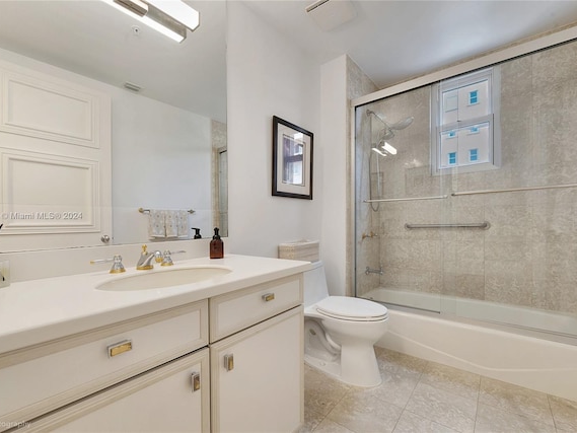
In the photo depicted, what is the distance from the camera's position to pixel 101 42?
107 cm

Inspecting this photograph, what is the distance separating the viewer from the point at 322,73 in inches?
94.2

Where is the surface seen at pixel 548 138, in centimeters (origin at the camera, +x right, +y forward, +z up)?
(190, 205, 57)

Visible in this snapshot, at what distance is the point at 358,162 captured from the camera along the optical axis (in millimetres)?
2406

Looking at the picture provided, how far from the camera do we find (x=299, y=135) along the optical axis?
2104 mm

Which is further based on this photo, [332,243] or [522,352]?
[332,243]

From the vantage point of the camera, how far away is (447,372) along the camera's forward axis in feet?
5.74

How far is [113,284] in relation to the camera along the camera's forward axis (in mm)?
917

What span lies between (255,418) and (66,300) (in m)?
0.74

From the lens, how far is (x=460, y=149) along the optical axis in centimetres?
236

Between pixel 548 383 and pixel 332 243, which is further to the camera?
pixel 332 243

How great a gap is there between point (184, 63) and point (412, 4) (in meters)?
1.50

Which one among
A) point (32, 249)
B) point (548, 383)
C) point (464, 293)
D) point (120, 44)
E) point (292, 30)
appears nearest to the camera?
point (32, 249)

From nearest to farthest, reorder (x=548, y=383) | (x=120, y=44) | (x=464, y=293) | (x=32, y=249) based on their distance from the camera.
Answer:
(x=32, y=249) < (x=120, y=44) < (x=548, y=383) < (x=464, y=293)

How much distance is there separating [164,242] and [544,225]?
2.64m

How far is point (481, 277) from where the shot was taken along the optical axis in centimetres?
232

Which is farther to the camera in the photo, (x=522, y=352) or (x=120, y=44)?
(x=522, y=352)

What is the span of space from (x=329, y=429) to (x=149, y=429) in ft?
3.07

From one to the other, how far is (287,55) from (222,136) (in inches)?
38.8

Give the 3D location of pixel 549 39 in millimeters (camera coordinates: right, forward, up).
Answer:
(1566, 1679, 1070)

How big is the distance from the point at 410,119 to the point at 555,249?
146 centimetres

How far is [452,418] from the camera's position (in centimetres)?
134

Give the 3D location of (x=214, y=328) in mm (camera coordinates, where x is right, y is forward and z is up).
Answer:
(-231, 814, -346)
